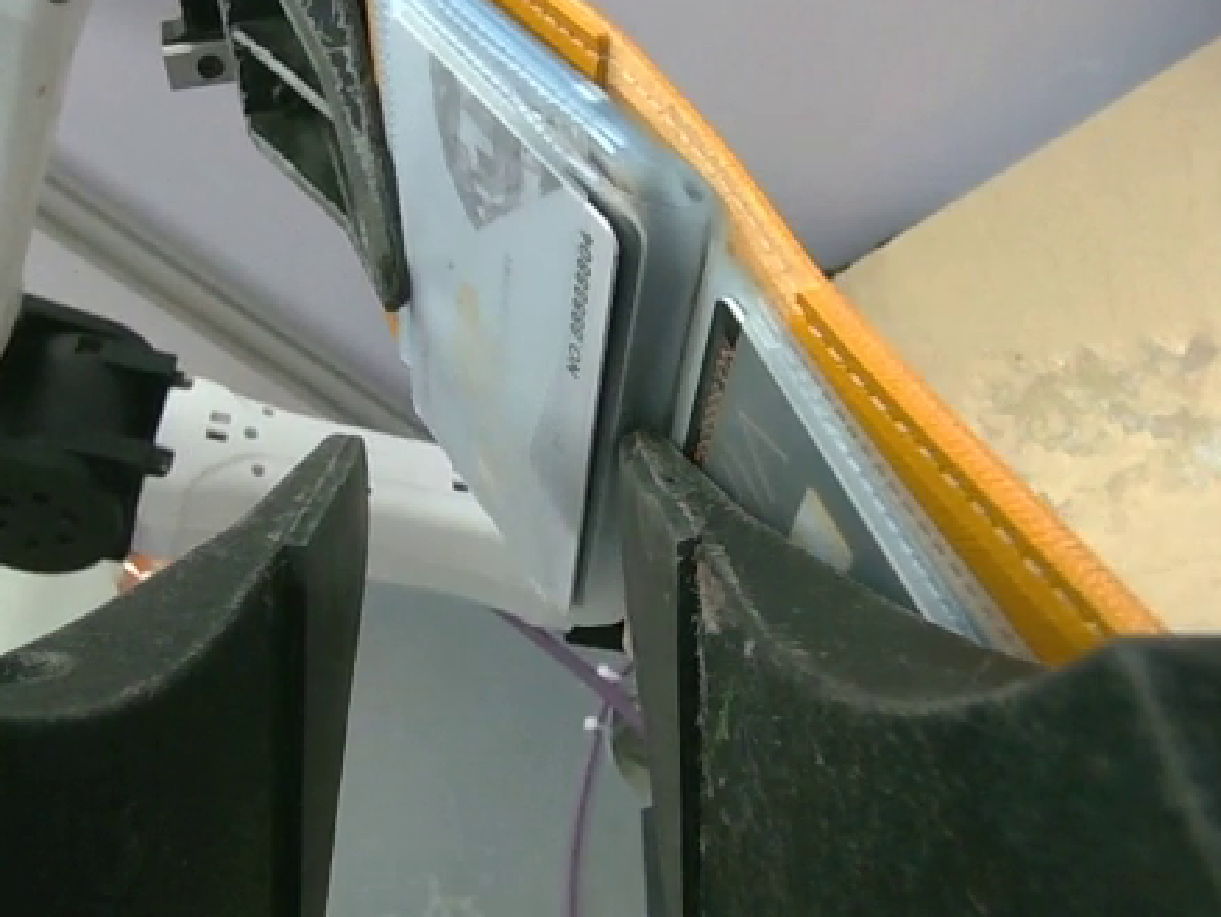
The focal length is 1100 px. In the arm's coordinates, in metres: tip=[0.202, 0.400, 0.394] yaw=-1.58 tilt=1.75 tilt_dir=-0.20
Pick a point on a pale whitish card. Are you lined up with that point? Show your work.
Pale whitish card: pixel (522, 358)
Spot straight below the gripper: below the image
Offset right in the image ≈ 0.005 m
Offset up in the image ≈ 0.016 m
Image right, in the arm's axes = (cos(yaw), sin(yaw)) = (cos(-1.58), sin(-1.58)) = (-0.009, -1.000)
Image up, in the arm's axes = (-sin(yaw), cos(yaw)) = (1.000, -0.009)
Move = offset right * image right + offset up * image up = 0.005 * (-0.009, -1.000) + 0.016 * (1.000, -0.009) = (0.016, -0.005) m
New position = tip + move = (0.202, 0.400) + (0.016, -0.005) = (0.218, 0.395) m
Distance to move = sqrt(0.016^2 + (-0.005)^2) = 0.017 m
Lined up (within 0.02 m)? 0.017 < 0.02, so yes
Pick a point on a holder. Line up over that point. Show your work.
Holder: pixel (857, 383)
Spot straight below the gripper: below the image
Offset right in the image ≈ 0.049 m
Offset up in the image ≈ -0.030 m, after correcting for the viewing angle (in raw pixels, the point is above the landing spot)
Image right, in the arm's axes = (cos(yaw), sin(yaw)) = (cos(-1.58), sin(-1.58)) = (-0.009, -1.000)
Image up, in the arm's axes = (-sin(yaw), cos(yaw)) = (1.000, -0.009)
Move = offset right * image right + offset up * image up = 0.049 * (-0.009, -1.000) + (-0.030) * (1.000, -0.009) = (-0.030, -0.049) m
New position = tip + move = (0.202, 0.400) + (-0.030, -0.049) = (0.172, 0.351) m
Distance to move = sqrt((-0.030)^2 + (-0.049)^2) = 0.057 m
Lined up to begin with (within 0.02 m)? 0.057 >= 0.02, so no
